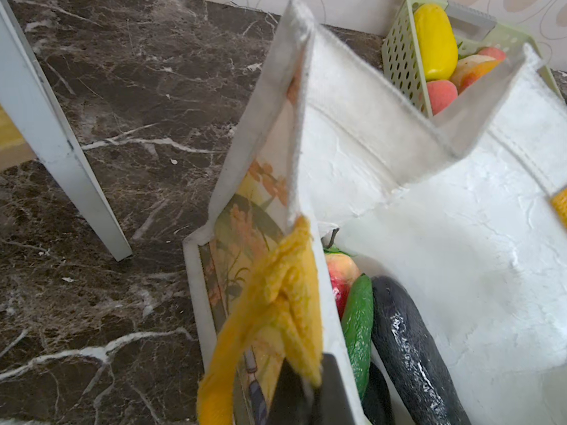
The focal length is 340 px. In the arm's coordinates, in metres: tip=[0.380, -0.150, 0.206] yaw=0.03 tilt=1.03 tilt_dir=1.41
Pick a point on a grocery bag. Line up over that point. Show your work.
Grocery bag: pixel (483, 300)
Spot straight below the gripper: (224, 393)
Error right in the image ≈ 0.144 m
Error up in the image ≈ 0.045 m
Image right, in the arm's axes = (cos(yaw), sin(yaw)) = (cos(0.03), sin(0.03)) = (1.000, 0.030)
Image up, in the arm's axes = (-sin(yaw), cos(yaw)) = (-0.030, 1.000)
Move = error right × image right + error up × image up = 0.144 × (1.000, 0.030) + 0.045 × (-0.030, 1.000) = (0.143, 0.049) m
Goal = tip + move = (0.380, -0.150) + (0.143, 0.049) = (0.523, -0.101) m
Length of the move = √(0.143² + 0.049²) = 0.151 m
Lined up to begin with (within 0.02 m)? 0.151 ≥ 0.02, so no
